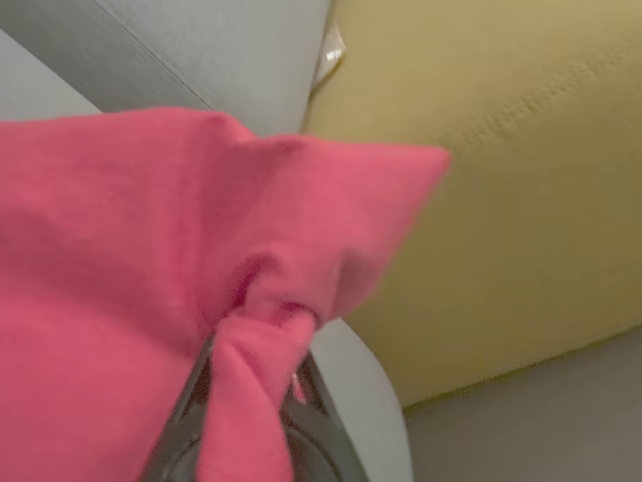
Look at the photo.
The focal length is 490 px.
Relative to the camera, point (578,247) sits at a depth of 46.0 cm.
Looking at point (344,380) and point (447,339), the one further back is point (447,339).
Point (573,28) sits 44.0 cm from the camera.
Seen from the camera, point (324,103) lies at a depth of 73.5 cm.
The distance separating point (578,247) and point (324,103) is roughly 40.4 cm.
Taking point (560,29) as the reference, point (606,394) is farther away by 7.2 cm.
